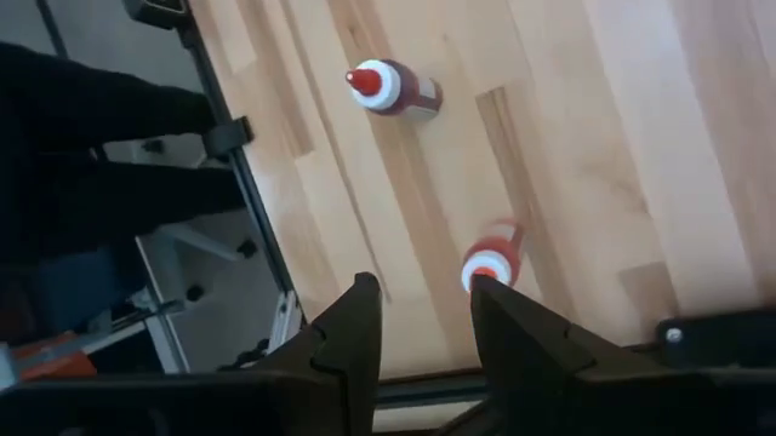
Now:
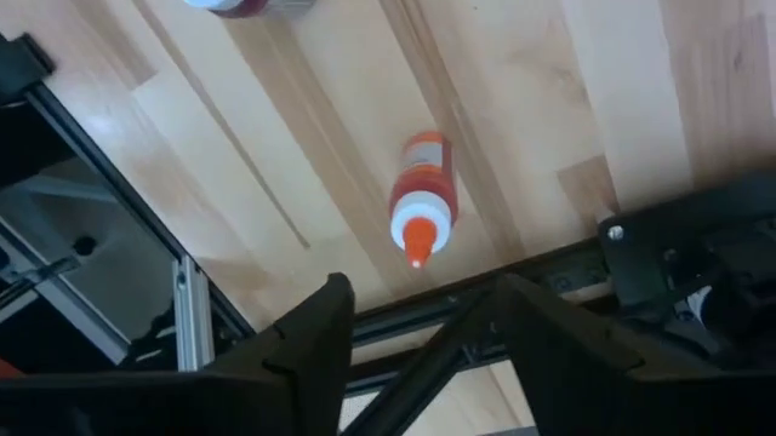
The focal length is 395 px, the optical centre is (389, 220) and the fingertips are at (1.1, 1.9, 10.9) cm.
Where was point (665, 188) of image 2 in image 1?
[728, 302]
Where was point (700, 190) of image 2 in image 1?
[764, 309]
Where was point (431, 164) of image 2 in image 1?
[502, 236]
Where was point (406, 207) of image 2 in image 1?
[474, 260]
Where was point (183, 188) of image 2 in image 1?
[308, 237]
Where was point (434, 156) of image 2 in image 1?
[506, 232]
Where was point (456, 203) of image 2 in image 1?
[518, 268]
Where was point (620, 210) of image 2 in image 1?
[680, 314]
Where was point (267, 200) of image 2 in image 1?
[368, 257]
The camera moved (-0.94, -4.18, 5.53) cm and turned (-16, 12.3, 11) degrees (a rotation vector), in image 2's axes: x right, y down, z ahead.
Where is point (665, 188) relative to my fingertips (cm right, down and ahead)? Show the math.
In image 1: (728, 302)
Lens distortion: small
Corrected for the turn = (728, 302) rotated by (16, -12.3, -11) degrees = (601, 138)
Shift in x = 601 - 665 = -64 px
Pixels from centre = 601 - 389 = 212 px
Depth = (focal length · move right - pixels from centre · move ahead) / shift = (395 · (-0.94) - 212 · 5.53) / (-64) = (-371.3 - 1172.36) / (-64) = -1543.66 / (-64) = 24.1 cm
Right of the camera ≈ 17.0 cm
Down from the camera ≈ -2.0 cm
Offset = (right, down, depth) - fingertips = (17.0, -2.0, 24.1) - (1.1, 1.9, 10.9) = (15.9, -3.9, 13.2) cm
Would closing now pinch that exact spot? no
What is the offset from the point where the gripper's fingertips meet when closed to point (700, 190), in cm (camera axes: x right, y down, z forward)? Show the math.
In image 1: (764, 309)
Lens distortion: small
Corrected for the turn = (764, 309) rotated by (16, -12.3, -11) degrees = (627, 138)
Shift in x = 627 - 700 = -73 px
Pixels from centre = 627 - 389 = 238 px
Depth = (focal length · move right - pixels from centre · move ahead) / shift = (395 · (-0.94) - 238 · 5.53) / (-73) = (-371.3 - 1316.14) / (-73) = -1687.44 / (-73) = 23.1 cm
Right of the camera ≈ 18.4 cm
Down from the camera ≈ -1.8 cm
Offset = (right, down, depth) - fingertips = (18.4, -1.8, 23.1) - (1.1, 1.9, 10.9) = (17.3, -3.7, 12.2) cm
Would closing now pinch that exact spot? no
